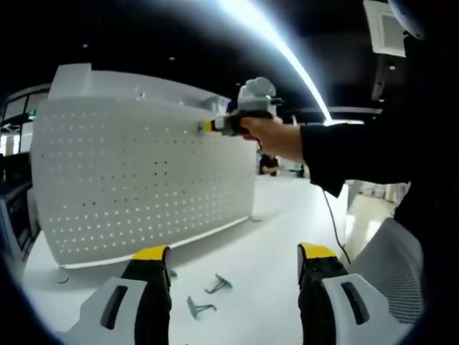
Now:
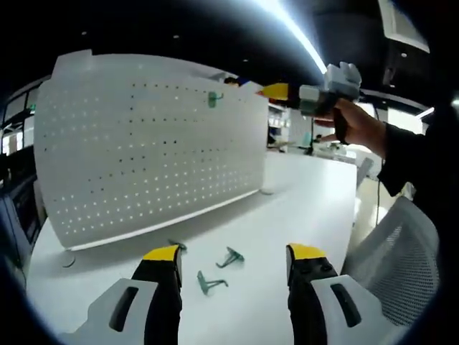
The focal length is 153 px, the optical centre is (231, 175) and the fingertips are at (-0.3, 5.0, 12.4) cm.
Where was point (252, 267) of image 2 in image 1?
[241, 292]
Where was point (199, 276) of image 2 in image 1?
[189, 301]
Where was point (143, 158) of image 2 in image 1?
[136, 188]
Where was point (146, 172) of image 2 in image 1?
[138, 201]
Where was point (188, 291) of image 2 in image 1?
[178, 314]
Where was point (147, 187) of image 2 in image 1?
[139, 215]
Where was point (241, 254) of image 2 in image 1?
[229, 281]
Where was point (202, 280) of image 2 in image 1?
[192, 305]
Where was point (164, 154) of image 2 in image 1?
[155, 184]
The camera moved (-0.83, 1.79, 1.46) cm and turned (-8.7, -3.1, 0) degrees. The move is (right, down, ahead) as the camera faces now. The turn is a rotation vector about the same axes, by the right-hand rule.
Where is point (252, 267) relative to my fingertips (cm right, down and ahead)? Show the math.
Match in image 1: (241, 292)
Lens distortion: too large to triangulate
Depth ≈ 24.2 cm
Right of the camera ≈ 3.7 cm
Down from the camera ≈ 16.7 cm
From the fingertips = (right, down, depth) - fingertips = (3.7, 16.7, 24.2) - (-0.3, 5.0, 12.4) = (4.0, 11.7, 11.8) cm
Between the fingers? no
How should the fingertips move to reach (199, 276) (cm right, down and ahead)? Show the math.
Match in image 1: (189, 301)
Lens distortion: too large to triangulate
Depth ≈ 20.0 cm
Right of the camera ≈ -5.1 cm
Down from the camera ≈ 15.9 cm
From the fingertips = (right, down, depth) - fingertips = (-5.1, 15.9, 20.0) - (-0.3, 5.0, 12.4) = (-4.8, 10.9, 7.6) cm
Between the fingers? no
